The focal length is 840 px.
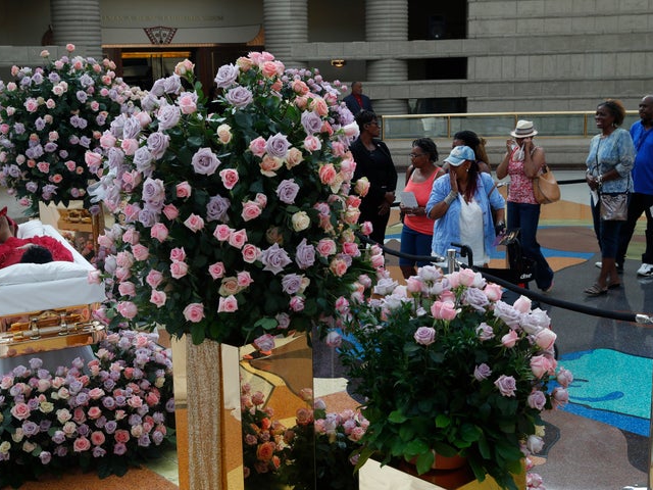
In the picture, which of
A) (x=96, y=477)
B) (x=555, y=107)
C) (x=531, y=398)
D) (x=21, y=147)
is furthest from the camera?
(x=555, y=107)

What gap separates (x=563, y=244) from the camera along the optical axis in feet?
31.6

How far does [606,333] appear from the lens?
6.38 meters

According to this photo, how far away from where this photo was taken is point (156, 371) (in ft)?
15.1

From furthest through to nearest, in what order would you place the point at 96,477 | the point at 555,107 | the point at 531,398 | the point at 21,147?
the point at 555,107
the point at 21,147
the point at 96,477
the point at 531,398

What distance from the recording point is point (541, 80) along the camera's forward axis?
23016 millimetres

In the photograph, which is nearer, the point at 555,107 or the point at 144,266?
the point at 144,266

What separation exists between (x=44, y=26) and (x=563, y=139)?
16.6m

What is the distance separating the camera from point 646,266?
8041 millimetres

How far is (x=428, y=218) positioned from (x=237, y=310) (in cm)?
350

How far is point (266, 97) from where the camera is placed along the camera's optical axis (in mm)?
3065

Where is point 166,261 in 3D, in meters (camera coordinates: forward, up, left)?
(3.02, -0.06, 0.57)

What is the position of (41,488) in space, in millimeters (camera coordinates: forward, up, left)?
(4112, -1194, 1399)

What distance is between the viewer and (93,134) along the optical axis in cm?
717

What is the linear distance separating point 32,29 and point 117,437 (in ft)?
78.2

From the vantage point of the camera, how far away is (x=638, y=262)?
869 centimetres

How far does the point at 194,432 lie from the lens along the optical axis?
3.25 metres

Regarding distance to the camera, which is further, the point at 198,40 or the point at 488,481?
the point at 198,40

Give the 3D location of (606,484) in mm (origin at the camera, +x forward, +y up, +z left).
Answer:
(3970, -1119, -1310)

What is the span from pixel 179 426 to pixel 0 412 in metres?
1.33

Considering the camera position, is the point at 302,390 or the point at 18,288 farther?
the point at 18,288

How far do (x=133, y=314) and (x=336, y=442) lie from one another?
1055 mm

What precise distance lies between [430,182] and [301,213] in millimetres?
3731
